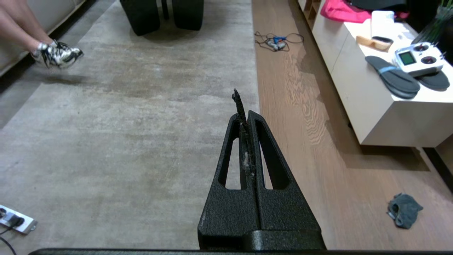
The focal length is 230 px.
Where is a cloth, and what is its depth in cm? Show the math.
Position in the image: (405, 208)
Edge pixels: (394, 221), (413, 198)
Size in pixels = √((413 − 394)² + (221 − 198)²) = 30 px
Physical size ≈ 13.5 cm
Distance = focal length × physical size / size in pixels = 230 × 13.5 / 30 = 103.5 cm
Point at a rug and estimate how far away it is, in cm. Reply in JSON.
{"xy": [112, 135], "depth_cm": 121.2}
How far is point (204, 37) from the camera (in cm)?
188.1
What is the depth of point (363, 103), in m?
1.082
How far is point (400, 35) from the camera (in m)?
1.218
